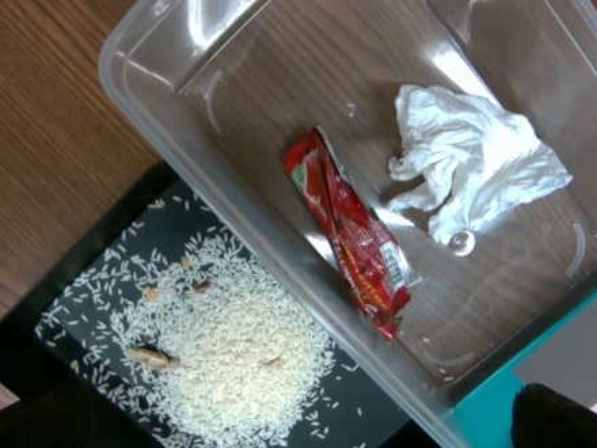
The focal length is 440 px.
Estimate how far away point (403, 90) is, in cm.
24.5
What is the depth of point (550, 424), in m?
0.082
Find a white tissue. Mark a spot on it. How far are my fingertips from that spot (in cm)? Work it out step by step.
Where the fingertips would meet: at (302, 402), depth ~ 9.5 cm
White tissue: at (480, 156), depth ~ 24.6 cm
Ahead = object depth - fingertip depth = 24.6 - 9.5 = 15.1 cm
Right of the fingertips ~ 9.9 cm
Down from the fingertips ~ -8.4 cm
Distance = sqrt(ahead**2 + right**2 + down**2) = sqrt(15.1**2 + 9.9**2 + (-8.4)**2) = 19.9 cm
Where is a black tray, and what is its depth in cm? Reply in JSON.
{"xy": [30, 365], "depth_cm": 29.6}
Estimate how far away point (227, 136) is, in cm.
29.4
